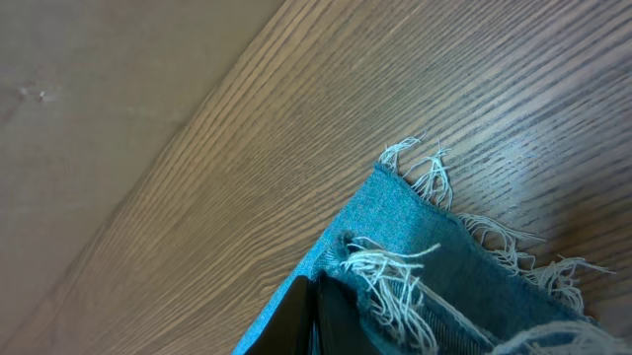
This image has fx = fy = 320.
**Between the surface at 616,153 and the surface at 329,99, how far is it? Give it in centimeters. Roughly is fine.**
15cm.

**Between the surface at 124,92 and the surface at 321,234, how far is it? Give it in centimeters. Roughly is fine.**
18cm.

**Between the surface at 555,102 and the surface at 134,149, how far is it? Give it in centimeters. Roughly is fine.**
32cm.

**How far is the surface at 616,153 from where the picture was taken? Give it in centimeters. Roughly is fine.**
13cm.

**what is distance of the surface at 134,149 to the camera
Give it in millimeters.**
303mm.

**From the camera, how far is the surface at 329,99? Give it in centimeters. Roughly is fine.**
21cm.

